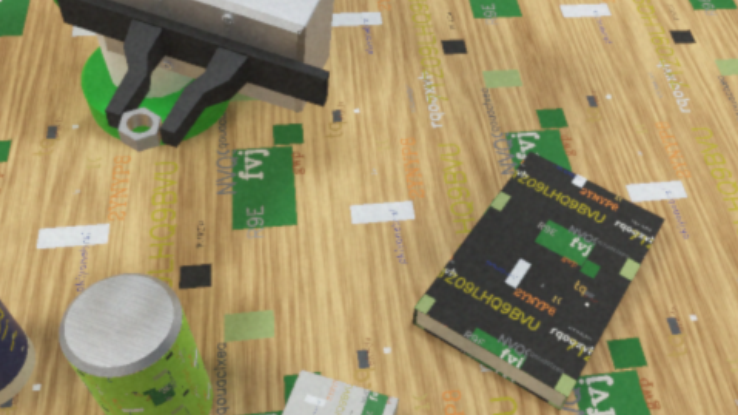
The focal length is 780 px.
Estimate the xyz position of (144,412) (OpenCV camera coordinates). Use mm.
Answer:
(-133, 122, 476)

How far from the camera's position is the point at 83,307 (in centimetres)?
45.5

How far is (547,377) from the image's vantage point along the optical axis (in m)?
0.532

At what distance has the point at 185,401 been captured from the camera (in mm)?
495

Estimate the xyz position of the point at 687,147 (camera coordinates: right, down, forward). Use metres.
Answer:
(0.293, -0.055, 0.695)

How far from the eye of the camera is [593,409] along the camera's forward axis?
1.785 feet

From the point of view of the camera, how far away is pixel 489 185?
2.184 feet

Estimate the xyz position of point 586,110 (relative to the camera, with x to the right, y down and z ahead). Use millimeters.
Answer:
(205, -91, 721)

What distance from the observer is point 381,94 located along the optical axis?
0.729m

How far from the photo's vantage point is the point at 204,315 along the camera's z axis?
0.590m

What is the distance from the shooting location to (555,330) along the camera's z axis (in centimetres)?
55.4

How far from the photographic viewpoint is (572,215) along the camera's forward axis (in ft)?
2.022
